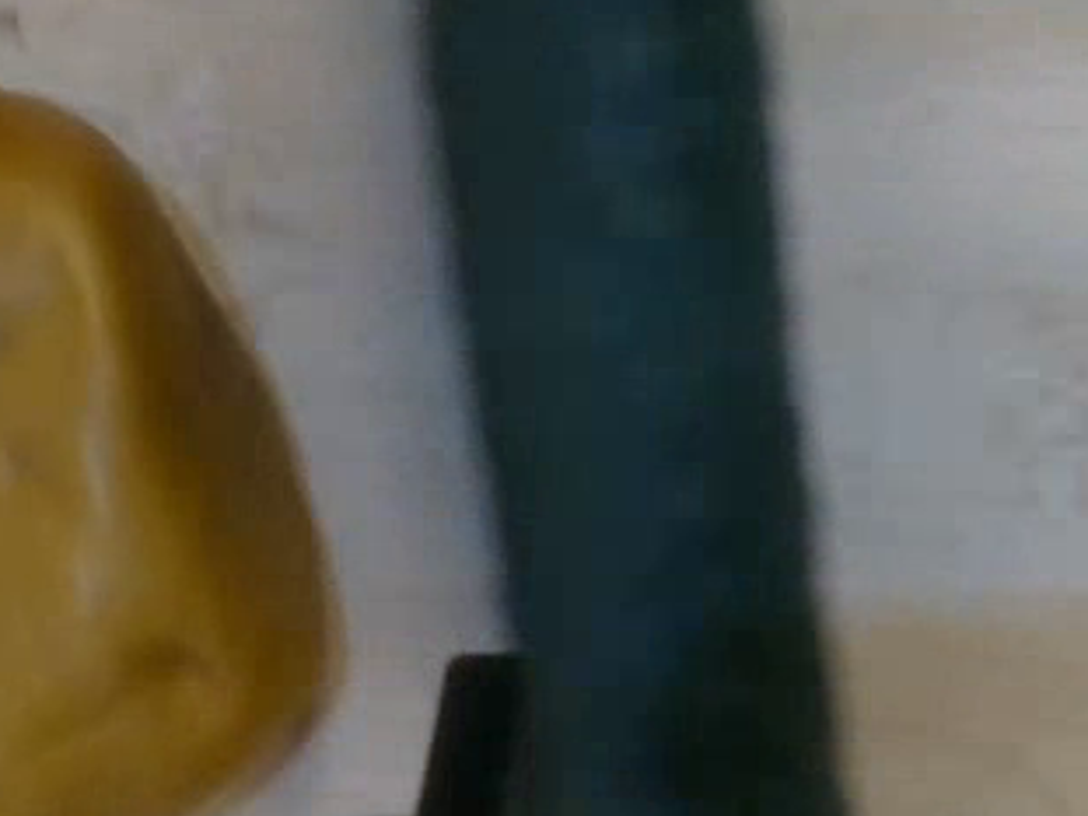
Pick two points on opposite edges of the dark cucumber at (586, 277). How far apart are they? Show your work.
Physical size ~ 3.8 cm
Opposite edges: (464, 295), (780, 251)
Apparent size = sqrt((780 - 464)**2 + (295 - 251)**2) = 319 px
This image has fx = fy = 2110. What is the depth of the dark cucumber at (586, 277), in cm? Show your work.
Depth = focal length * physical size / apparent size = 2110 * 3.8 / 319 = 25.1 cm
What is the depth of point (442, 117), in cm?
25.7
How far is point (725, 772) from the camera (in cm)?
23.8
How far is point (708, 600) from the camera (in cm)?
23.9
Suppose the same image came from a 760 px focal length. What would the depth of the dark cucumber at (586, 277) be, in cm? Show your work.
Depth = focal length * physical size / apparent size = 760 * 3.8 / 319 = 9.1 cm
